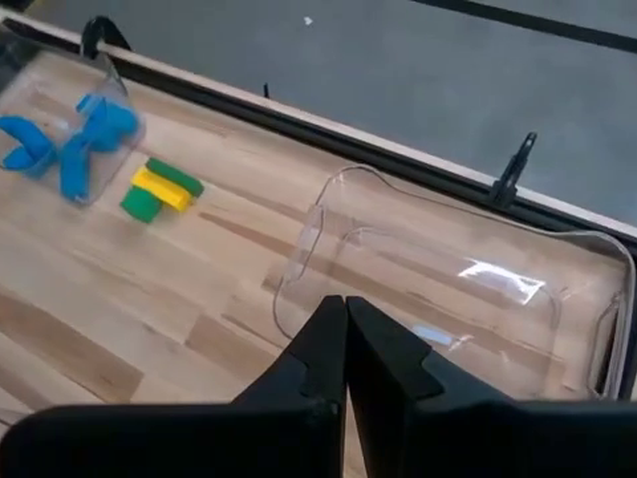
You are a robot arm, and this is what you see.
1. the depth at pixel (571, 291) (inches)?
17.0 inches
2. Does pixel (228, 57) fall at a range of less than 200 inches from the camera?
Yes
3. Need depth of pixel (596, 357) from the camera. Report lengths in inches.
15.9 inches
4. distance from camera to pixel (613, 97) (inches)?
60.5 inches
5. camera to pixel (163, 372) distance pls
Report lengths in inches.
17.5 inches
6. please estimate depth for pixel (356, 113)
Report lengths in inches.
64.8 inches
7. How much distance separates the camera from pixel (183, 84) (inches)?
23.2 inches
